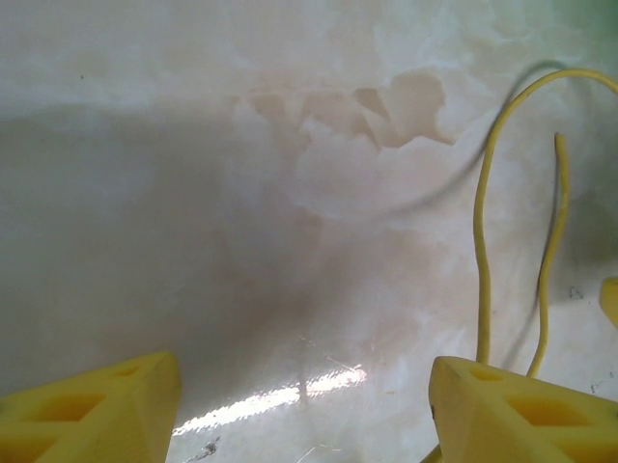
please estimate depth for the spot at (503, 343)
161mm

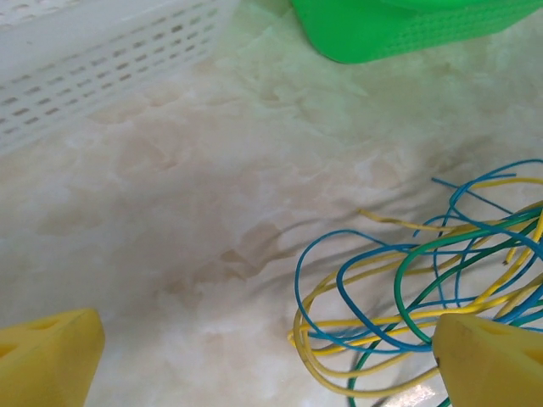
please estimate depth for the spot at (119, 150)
208mm

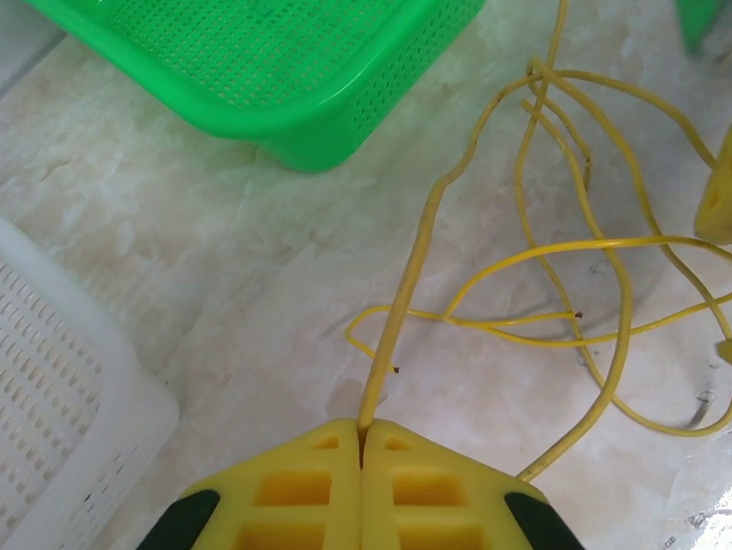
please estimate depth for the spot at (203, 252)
301mm

